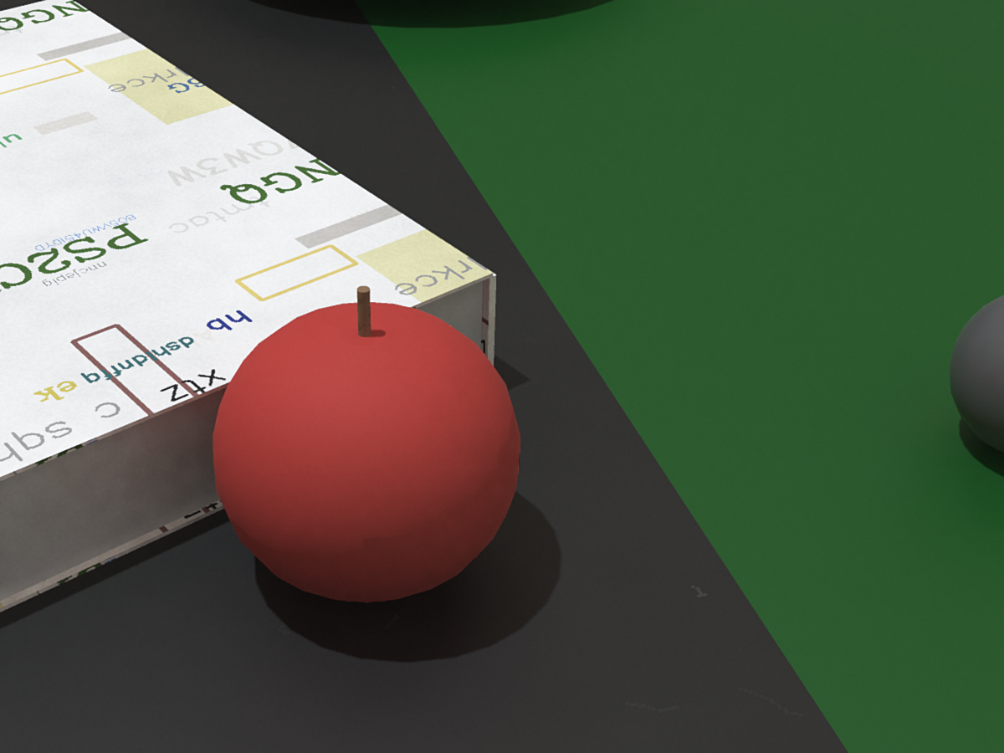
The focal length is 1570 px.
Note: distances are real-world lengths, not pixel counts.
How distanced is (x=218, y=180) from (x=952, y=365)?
188mm

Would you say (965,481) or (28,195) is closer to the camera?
(965,481)

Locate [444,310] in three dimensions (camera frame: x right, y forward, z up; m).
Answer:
(-0.013, 0.369, 0.015)

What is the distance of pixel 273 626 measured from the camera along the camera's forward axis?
0.32 meters

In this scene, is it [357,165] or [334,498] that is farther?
[357,165]

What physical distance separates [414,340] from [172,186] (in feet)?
0.41

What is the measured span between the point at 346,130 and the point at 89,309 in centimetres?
16.7

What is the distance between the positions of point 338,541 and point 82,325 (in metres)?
0.09

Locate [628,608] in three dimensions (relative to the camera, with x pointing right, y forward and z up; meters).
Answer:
(0.026, 0.326, -0.048)

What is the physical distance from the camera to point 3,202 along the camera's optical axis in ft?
1.28

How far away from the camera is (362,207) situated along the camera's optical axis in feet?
1.29

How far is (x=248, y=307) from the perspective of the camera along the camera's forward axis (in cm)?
35.6

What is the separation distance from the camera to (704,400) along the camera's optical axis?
388 mm

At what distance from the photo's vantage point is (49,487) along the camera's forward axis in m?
0.32

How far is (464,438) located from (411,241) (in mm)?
97

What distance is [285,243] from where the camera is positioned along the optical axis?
14.95 inches

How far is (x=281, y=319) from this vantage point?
1.156 feet

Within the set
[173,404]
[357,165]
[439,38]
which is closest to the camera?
[173,404]

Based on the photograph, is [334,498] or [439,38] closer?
[334,498]

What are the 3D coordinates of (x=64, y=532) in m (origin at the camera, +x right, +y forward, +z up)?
(-0.090, 0.324, -0.032)

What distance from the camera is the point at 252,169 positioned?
0.41 m

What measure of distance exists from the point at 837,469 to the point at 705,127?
17.8cm

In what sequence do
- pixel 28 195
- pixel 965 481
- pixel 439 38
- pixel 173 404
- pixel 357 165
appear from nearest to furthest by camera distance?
pixel 173 404 < pixel 965 481 < pixel 28 195 < pixel 357 165 < pixel 439 38
